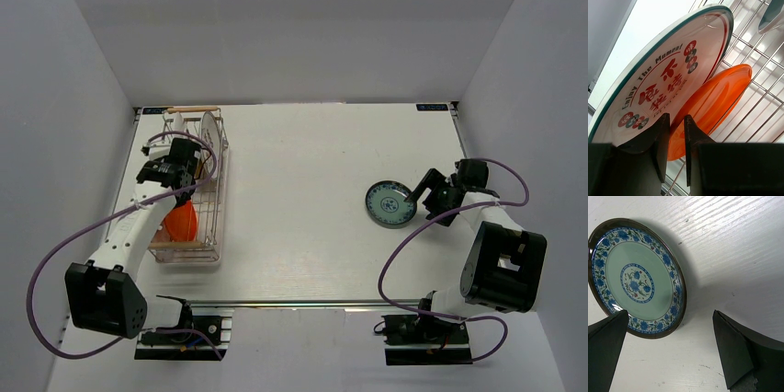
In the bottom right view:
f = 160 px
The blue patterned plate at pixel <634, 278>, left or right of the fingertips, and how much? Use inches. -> Looks like 1.9 in to the left.
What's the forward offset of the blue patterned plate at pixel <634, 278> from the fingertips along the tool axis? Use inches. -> Close to 2.6 in.
